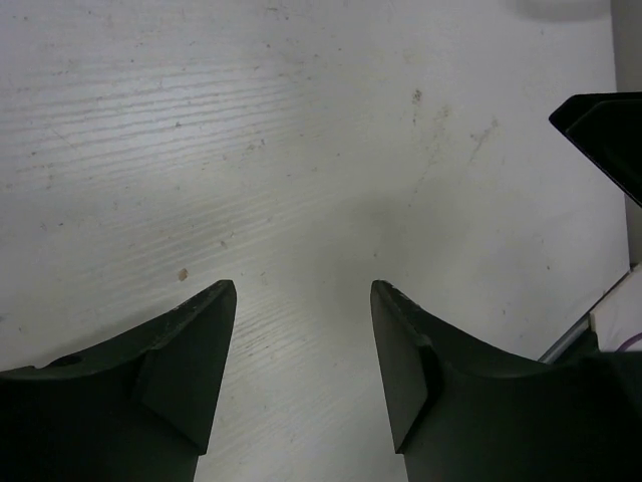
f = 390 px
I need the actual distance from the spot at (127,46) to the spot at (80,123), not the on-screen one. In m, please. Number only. 0.040
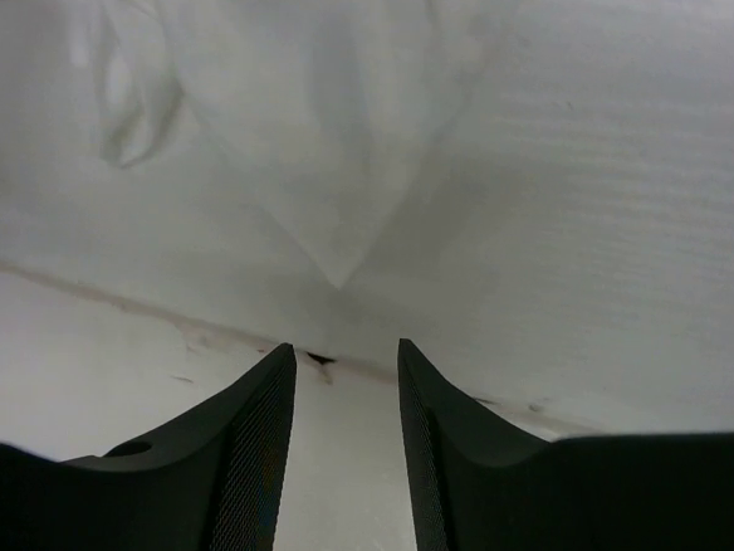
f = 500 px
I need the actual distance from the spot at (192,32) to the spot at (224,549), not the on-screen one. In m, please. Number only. 0.159
